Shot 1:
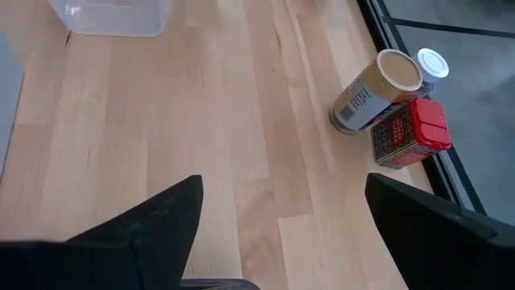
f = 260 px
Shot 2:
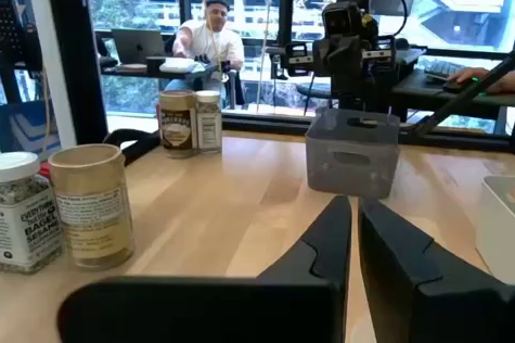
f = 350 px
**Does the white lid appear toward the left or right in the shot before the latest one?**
Right

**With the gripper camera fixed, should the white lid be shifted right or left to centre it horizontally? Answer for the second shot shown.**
Right

